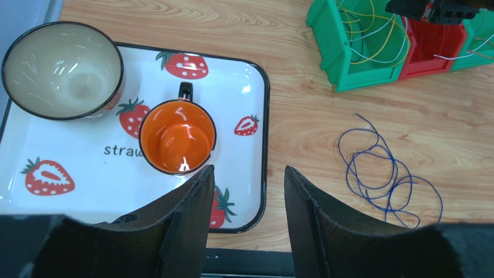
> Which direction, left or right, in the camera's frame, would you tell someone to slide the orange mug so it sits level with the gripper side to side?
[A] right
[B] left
A
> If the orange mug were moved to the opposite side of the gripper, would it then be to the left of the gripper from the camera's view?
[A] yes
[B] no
B
